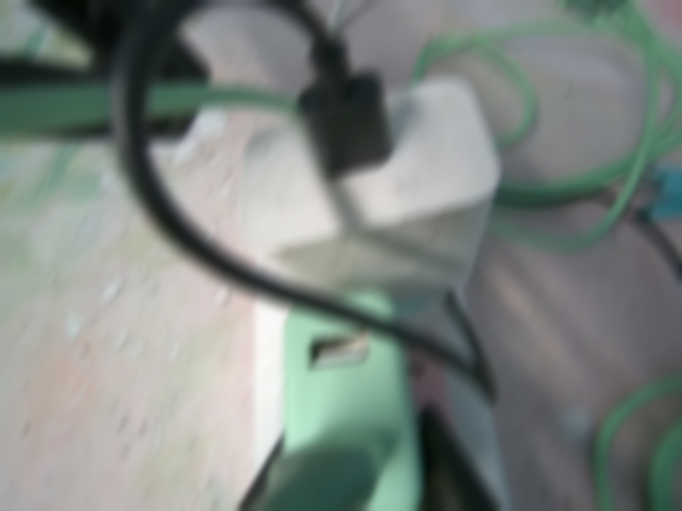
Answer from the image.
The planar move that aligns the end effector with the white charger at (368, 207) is 0.3 centimeters right and 6.4 centimeters up.
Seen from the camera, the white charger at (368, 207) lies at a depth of 6.7 centimeters.
